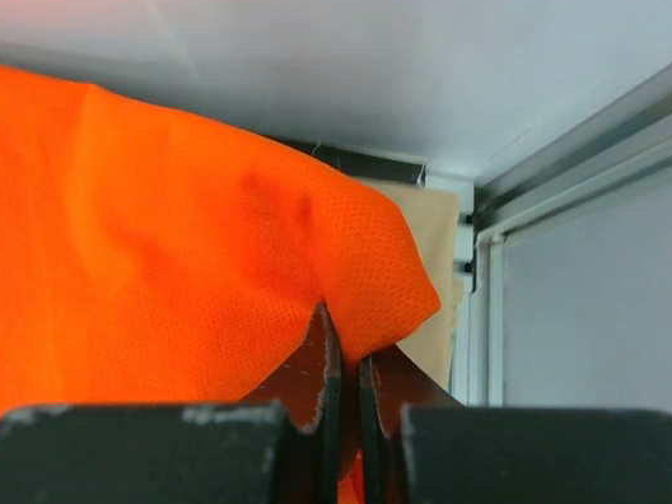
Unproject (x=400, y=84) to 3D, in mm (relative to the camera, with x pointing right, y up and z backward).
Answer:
(27, 70, -208)

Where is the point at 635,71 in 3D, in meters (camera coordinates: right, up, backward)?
(0.115, 0.069, -0.184)

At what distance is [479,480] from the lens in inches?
1.21

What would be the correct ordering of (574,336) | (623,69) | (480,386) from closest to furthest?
(623,69), (574,336), (480,386)

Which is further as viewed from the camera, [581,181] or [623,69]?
[581,181]

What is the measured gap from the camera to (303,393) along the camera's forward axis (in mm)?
83

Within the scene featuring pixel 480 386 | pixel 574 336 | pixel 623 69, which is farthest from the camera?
pixel 480 386

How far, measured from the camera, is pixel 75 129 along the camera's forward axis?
187 millimetres

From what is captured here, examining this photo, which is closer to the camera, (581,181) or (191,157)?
(191,157)

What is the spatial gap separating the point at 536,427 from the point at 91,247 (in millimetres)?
175

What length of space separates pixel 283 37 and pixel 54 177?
9.8 cm

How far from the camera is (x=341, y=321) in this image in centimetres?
11.0

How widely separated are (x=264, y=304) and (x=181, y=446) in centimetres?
13.0

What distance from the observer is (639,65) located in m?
0.181

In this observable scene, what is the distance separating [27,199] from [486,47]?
0.176 meters

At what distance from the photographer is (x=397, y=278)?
109 mm

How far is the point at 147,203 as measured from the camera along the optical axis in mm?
177

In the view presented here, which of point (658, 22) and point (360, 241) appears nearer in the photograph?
point (360, 241)

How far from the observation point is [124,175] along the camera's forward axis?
18.0 cm

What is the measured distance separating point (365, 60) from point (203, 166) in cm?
7.6

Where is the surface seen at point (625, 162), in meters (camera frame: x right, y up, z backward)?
(0.124, 0.039, -0.208)

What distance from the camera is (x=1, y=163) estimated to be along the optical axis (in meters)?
0.185

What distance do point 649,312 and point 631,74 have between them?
0.098 metres
